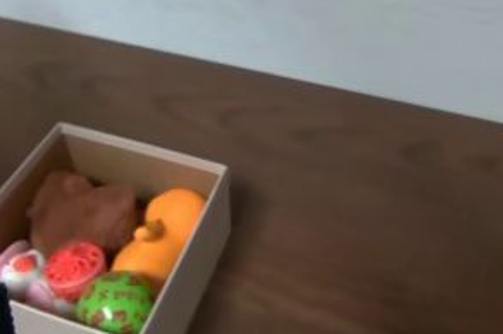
the green number ball grip opening (inches) = 2.1
